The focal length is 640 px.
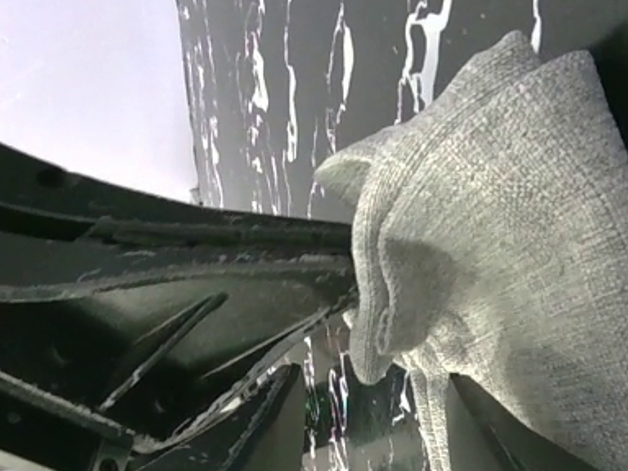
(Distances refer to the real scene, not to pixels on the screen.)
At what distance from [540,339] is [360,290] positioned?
0.139 feet

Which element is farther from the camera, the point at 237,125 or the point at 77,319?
the point at 237,125

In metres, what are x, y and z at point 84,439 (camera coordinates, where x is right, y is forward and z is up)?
(-0.063, 0.178, -0.056)

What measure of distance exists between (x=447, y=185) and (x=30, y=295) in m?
0.094

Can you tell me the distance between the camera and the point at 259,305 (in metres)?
0.157

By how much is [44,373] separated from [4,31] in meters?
0.516

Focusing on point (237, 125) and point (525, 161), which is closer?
point (525, 161)

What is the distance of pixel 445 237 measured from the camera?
12.5 centimetres

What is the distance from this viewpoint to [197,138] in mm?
624

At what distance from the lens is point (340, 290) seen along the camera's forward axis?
15.1cm

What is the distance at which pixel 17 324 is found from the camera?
163 mm

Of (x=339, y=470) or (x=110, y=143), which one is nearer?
(x=339, y=470)

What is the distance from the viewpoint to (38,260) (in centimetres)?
15.0

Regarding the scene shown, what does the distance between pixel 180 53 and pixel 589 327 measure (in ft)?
1.972

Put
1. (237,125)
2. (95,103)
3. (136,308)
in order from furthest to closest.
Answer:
(95,103) > (237,125) > (136,308)

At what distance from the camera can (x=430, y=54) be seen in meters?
0.173

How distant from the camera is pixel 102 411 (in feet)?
0.550

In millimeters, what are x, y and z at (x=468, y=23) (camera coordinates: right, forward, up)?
(37, 153, 50)

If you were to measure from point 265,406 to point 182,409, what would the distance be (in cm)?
7.4

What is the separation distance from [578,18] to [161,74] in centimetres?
58.9

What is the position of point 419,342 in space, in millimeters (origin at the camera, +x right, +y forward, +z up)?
(25, 148, -25)

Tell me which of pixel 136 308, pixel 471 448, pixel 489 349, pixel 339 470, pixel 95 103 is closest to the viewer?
pixel 471 448

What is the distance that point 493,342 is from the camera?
5.13 inches
